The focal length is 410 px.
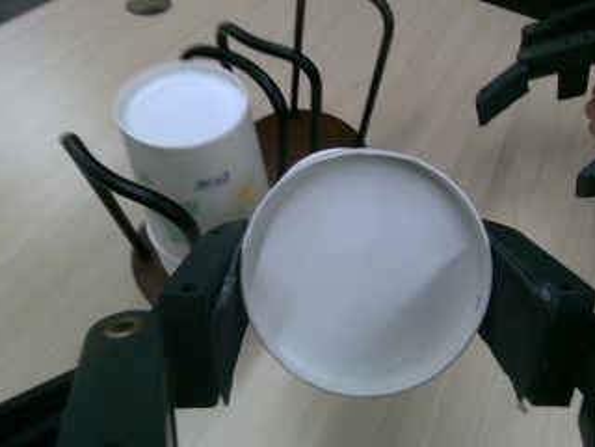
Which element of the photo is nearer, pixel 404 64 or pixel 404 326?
pixel 404 326

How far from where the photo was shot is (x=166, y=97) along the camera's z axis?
0.560ft

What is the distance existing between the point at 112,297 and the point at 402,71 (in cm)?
33.0

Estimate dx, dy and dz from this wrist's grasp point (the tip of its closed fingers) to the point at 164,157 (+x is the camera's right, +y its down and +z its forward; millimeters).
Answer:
(-68, -33, 48)

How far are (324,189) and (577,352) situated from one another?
55mm

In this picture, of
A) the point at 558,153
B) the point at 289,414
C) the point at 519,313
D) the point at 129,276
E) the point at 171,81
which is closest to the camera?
the point at 519,313

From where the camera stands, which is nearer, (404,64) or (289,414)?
(289,414)

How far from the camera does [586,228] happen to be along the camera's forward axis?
301 millimetres

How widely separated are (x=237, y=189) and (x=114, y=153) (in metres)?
0.192

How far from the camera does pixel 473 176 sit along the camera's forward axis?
0.327 metres

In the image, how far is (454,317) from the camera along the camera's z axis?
0.083m

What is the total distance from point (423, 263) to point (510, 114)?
13.96 inches

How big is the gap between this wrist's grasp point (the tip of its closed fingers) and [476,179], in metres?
0.254

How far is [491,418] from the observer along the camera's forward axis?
225mm

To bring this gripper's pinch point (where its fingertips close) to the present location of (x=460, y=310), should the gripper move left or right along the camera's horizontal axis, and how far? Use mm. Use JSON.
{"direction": "right", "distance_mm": 18}

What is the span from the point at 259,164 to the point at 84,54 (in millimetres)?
309

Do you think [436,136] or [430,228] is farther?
[436,136]

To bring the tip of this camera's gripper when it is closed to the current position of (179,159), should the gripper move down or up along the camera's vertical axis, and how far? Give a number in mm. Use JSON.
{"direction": "up", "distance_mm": 33}

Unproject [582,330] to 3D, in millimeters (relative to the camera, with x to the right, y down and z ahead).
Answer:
(49, 18, 66)

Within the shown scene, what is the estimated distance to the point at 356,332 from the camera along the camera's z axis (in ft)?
0.282

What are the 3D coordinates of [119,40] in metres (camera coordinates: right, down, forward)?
(-0.178, -0.185, 0.415)

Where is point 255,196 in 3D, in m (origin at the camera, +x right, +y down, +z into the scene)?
(-0.020, -0.013, 0.199)

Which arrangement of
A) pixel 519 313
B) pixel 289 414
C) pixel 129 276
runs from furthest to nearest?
pixel 129 276, pixel 289 414, pixel 519 313

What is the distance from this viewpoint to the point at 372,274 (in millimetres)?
85

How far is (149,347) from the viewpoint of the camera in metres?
0.063

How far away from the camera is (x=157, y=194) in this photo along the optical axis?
0.497 feet

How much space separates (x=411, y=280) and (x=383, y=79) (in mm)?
351
